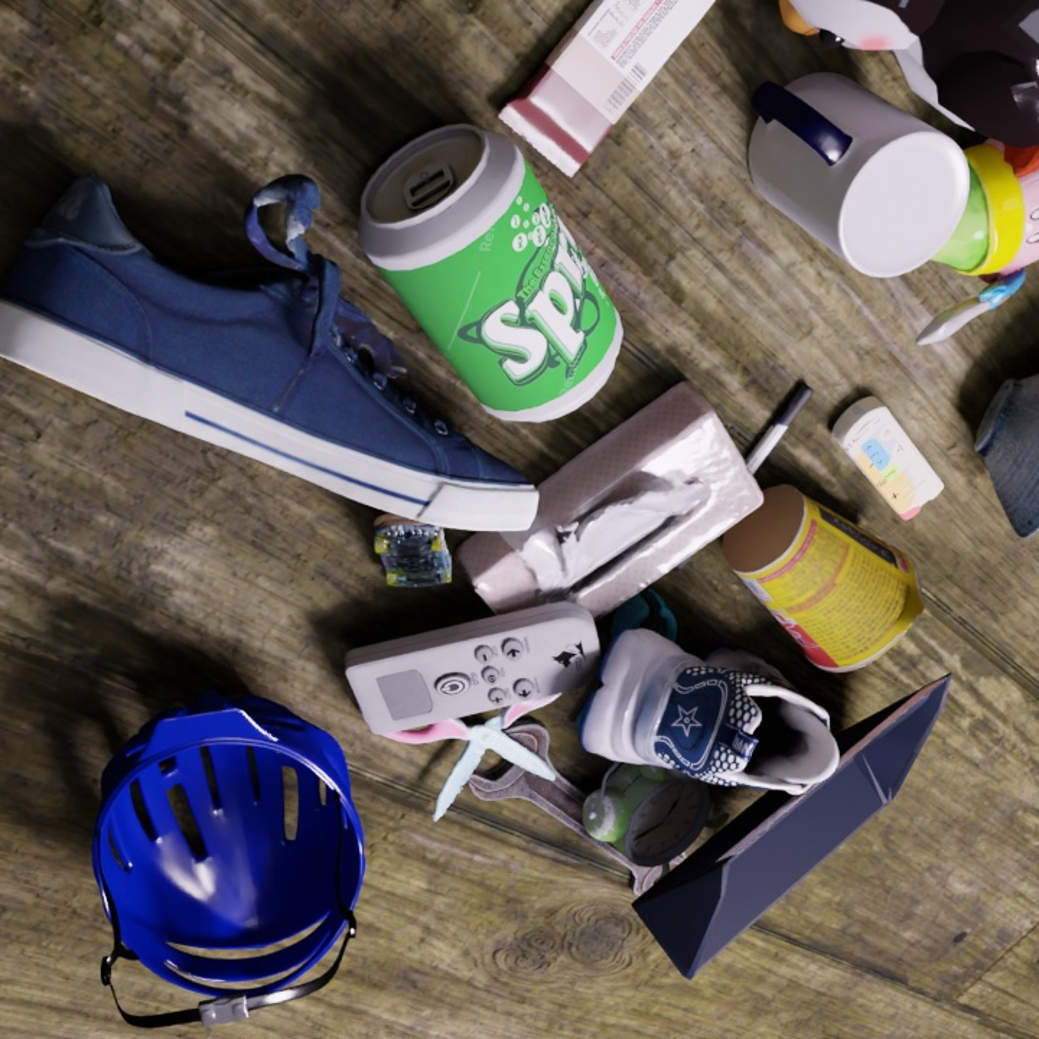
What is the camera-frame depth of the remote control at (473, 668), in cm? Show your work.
Edge pixels: (352, 696), (599, 637)
Physical span across the view ≈ 15.5 cm
Span in pixels = √((599 − 352)² + (696 − 637)²) = 254 px
Focal length ≈ 1320 px
Distance = focal length × physical span / span in pixels = 1320 × 15.5 / 254 = 80.6 cm
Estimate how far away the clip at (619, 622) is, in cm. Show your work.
Edge pixels: (574, 720), (677, 622)
Physical span across the view ≈ 9.8 cm
Span in pixels = √((677 − 574)² + (720 − 622)²) = 142 px
Distance = focal length × physical span / span in pixels = 1320 × 9.8 / 142 = 91.1 cm
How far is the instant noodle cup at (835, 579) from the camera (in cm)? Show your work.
Edge pixels: (763, 492), (905, 633)
Physical span across the view ≈ 13.5 cm
Span in pixels = √((905 − 763)² + (633 − 492)²) = 200 px
Distance = focal length × physical span / span in pixels = 1320 × 13.5 / 200 = 89.1 cm
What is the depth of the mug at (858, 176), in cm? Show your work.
Edge pixels: (751, 101), (961, 220)
Physical span across the view ≈ 12.7 cm
Span in pixels = √((961 − 751)² + (220 − 101)²) = 241 px
Distance = focal length × physical span / span in pixels = 1320 × 12.7 / 241 = 69.6 cm
